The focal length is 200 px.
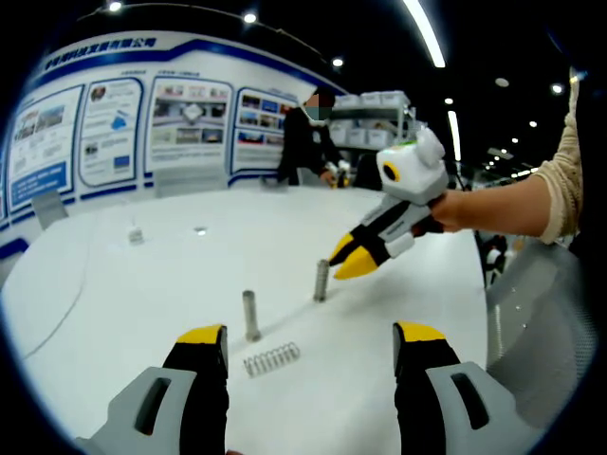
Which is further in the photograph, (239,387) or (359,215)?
(359,215)

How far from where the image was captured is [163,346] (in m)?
0.142

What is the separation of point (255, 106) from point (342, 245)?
8.449ft

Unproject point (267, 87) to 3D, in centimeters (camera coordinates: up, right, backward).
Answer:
(192.3, -51.1, -213.1)

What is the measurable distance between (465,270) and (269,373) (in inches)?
17.81

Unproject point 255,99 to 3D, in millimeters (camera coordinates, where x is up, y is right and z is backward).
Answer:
(1692, -644, -2085)

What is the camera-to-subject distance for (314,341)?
188mm

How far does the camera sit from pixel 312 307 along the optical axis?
0.242 m

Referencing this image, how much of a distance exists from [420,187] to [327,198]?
2.822 feet

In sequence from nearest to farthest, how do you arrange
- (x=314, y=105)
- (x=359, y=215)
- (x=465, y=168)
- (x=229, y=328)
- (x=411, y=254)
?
(x=229, y=328), (x=411, y=254), (x=359, y=215), (x=314, y=105), (x=465, y=168)

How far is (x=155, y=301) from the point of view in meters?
0.197

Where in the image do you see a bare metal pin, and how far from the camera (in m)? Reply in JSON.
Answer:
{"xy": [251, 316], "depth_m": 0.170}

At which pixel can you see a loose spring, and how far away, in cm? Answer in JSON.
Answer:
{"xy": [272, 358], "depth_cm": 16.2}

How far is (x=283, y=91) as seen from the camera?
231.6cm

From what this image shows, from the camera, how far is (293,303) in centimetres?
24.6

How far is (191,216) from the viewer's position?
54.8 cm

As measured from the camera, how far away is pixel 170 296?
0.215m

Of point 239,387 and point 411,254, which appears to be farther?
point 411,254

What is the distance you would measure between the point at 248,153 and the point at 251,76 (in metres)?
1.052
